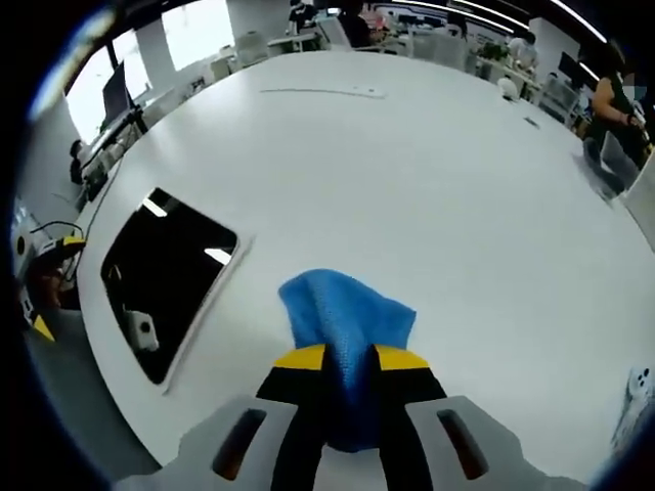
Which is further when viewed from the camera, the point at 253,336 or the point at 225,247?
the point at 225,247

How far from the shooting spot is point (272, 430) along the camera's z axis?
0.147ft

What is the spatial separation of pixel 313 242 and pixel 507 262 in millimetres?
165

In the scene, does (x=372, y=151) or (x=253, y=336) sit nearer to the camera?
(x=253, y=336)

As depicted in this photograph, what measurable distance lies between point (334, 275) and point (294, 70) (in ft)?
2.243

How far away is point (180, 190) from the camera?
213 mm

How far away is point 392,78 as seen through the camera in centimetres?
38.9

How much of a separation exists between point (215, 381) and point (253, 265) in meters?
0.094

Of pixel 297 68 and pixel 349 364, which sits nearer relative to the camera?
pixel 349 364

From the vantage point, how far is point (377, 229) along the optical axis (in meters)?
0.167

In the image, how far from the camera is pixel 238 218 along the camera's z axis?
0.591 ft

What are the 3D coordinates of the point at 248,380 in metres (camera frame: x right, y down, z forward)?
(-0.061, 0.086, 0.114)

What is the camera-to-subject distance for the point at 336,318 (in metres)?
0.110

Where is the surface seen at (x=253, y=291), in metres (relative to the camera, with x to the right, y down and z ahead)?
(-0.063, 0.030, 0.146)

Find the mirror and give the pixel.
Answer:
[165, 279]

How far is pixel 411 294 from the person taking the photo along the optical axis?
5.50 inches

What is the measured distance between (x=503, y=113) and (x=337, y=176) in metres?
0.482

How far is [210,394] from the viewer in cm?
10.7

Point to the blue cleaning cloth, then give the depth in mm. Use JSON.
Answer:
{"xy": [345, 316], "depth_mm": 112}
